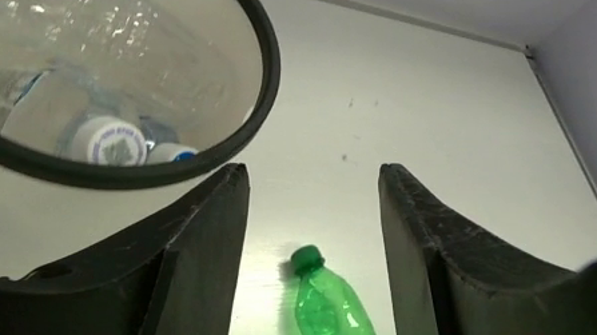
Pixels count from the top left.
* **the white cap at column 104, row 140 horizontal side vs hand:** left
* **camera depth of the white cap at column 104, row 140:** 24 cm
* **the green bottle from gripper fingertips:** 36 cm
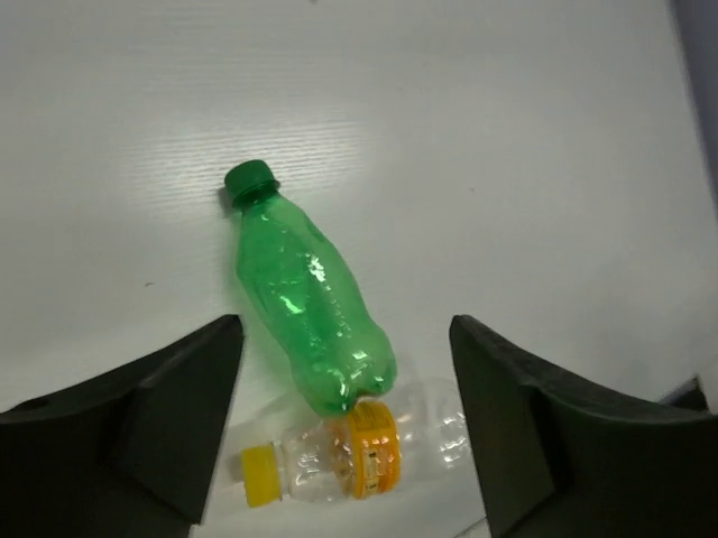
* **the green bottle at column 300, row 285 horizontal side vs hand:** left
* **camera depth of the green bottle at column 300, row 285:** 25 cm
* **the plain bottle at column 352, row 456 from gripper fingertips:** 14 cm
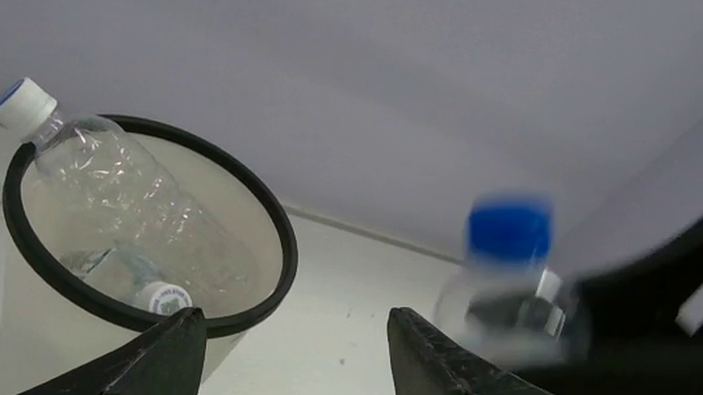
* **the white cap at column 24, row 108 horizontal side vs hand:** left
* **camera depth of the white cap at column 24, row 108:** 29 cm
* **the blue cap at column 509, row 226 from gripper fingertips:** 9 cm
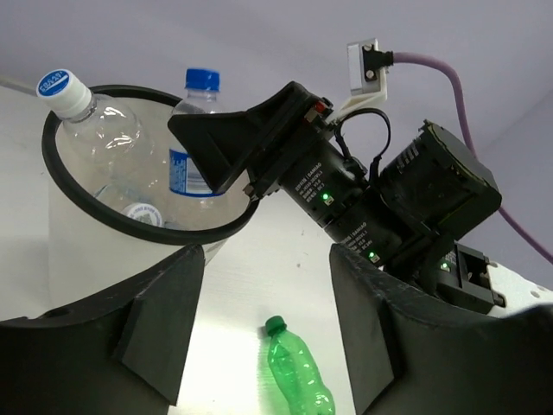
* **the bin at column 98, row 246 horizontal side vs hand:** left
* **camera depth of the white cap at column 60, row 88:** 25 cm
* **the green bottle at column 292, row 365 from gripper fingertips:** 37 cm
